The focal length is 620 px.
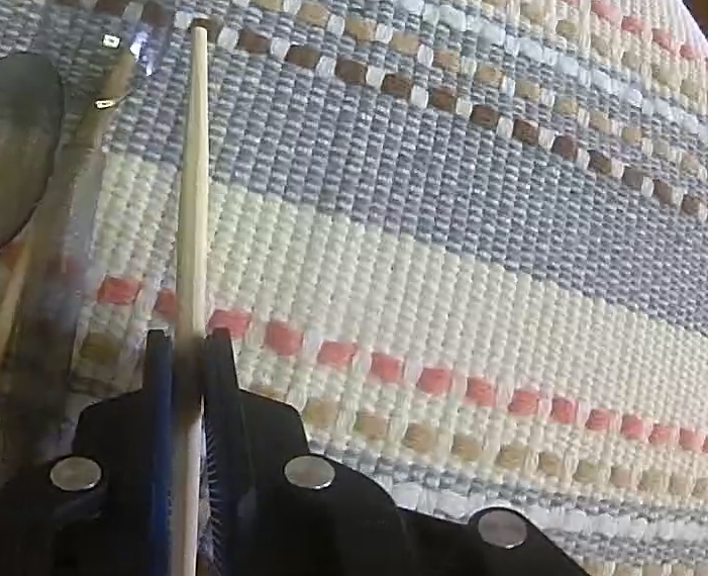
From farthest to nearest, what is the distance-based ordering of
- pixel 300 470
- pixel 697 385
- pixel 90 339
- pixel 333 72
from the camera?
pixel 697 385 → pixel 333 72 → pixel 90 339 → pixel 300 470

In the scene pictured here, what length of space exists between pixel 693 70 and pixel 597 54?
0.152 ft

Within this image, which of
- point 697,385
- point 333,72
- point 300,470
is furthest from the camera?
point 697,385

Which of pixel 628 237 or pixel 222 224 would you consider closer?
pixel 222 224

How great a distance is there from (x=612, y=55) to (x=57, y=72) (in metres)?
0.169

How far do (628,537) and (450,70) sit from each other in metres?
0.145

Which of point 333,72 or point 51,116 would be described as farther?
point 333,72

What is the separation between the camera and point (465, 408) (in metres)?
0.153

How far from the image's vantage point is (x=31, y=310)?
0.127 meters

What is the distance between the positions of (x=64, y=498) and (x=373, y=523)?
0.132ft

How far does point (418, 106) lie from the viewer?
0.159 meters

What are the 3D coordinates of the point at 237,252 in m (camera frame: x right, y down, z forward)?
(-0.027, -0.008, 0.142)

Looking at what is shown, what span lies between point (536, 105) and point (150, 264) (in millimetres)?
115

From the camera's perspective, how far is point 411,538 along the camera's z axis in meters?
0.079

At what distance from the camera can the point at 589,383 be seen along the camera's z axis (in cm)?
16.3

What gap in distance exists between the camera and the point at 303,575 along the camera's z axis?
2.98 inches

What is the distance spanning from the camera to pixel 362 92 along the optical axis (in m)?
0.155

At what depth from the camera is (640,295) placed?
172mm

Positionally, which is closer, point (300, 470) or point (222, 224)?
point (300, 470)

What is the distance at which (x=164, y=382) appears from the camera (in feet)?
0.333

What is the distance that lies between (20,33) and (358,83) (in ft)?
0.295

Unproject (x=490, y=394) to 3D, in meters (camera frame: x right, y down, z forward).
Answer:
(0.035, 0.027, 0.155)

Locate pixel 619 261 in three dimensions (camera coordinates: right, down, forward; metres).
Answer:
(0.079, -0.005, 0.171)
